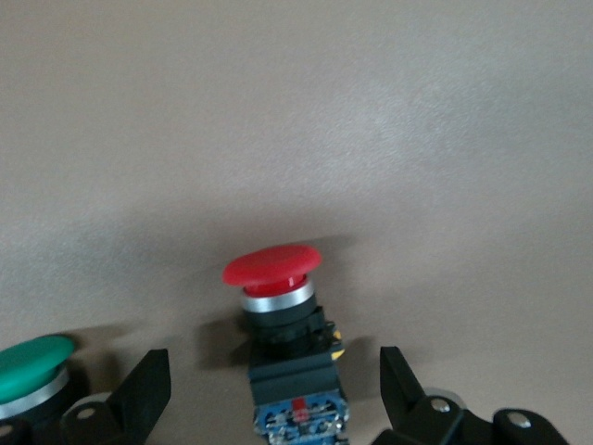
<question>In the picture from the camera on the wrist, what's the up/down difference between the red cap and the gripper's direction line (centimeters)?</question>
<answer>In the eye-in-hand camera, the up/down gap between the gripper's aim and the red cap is 4.5 cm up.</answer>
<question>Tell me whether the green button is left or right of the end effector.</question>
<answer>Relative to the gripper, the green button is on the left.</answer>
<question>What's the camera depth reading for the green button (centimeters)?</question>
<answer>In camera coordinates, the green button has a depth of 14.2 cm.</answer>
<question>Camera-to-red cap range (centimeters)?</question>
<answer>Relative to the camera, the red cap sits at a depth of 13.6 cm.</answer>
